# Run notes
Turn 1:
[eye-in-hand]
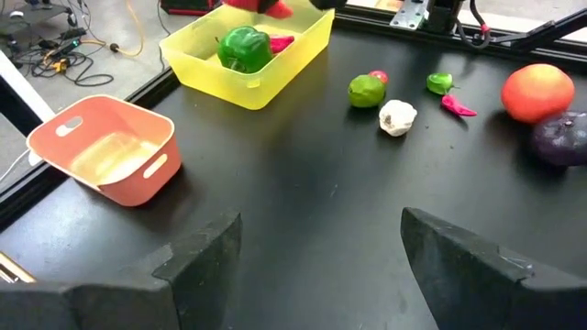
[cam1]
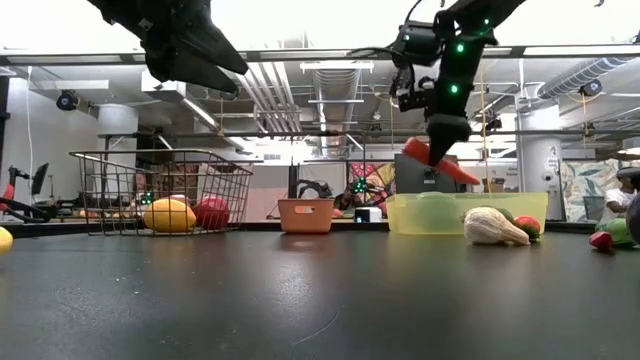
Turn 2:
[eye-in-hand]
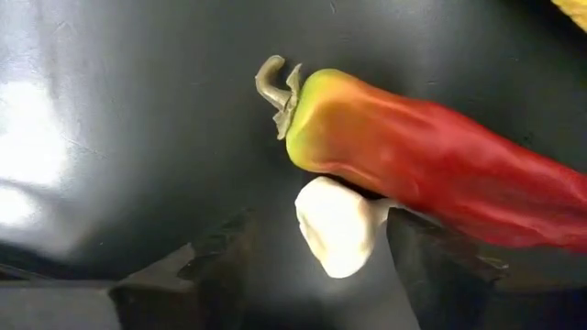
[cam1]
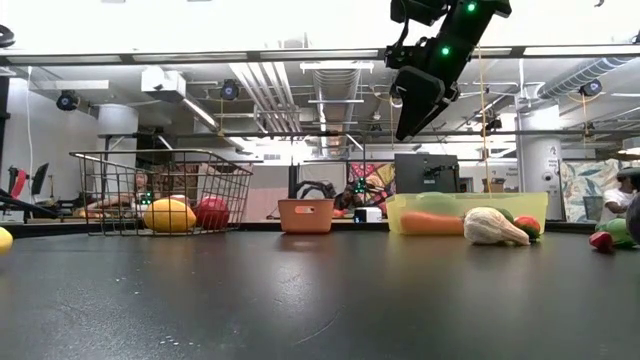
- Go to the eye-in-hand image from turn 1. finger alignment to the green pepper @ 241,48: 9.1 cm left, 7.2 cm up.
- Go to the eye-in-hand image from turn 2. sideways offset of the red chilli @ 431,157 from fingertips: 2.9 cm right.
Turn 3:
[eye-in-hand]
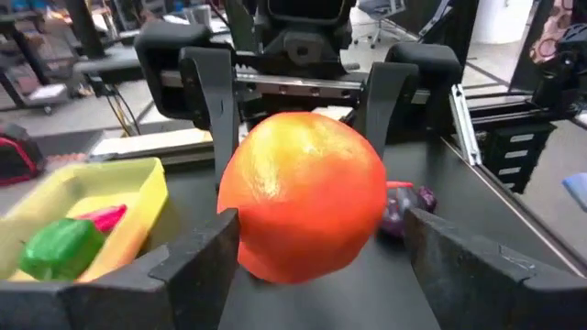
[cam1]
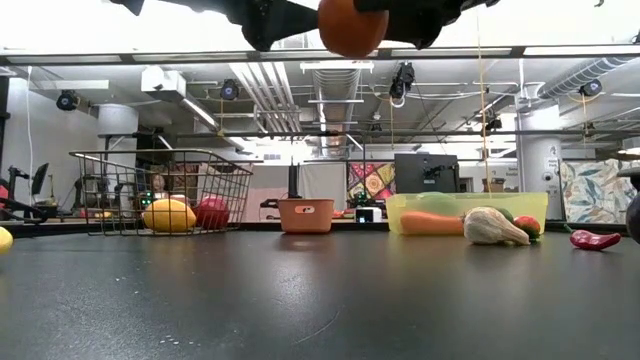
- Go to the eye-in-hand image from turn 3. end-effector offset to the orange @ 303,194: 0.8 cm left, 1.1 cm up, 0.3 cm back.
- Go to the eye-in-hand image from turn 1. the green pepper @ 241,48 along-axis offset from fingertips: 37.2 cm.
